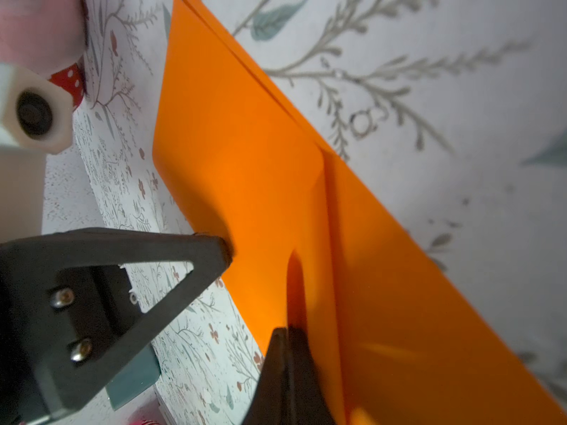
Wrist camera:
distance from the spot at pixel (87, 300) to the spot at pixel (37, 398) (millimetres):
32
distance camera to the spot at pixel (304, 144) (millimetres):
69
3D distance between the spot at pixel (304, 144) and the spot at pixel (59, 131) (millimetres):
133
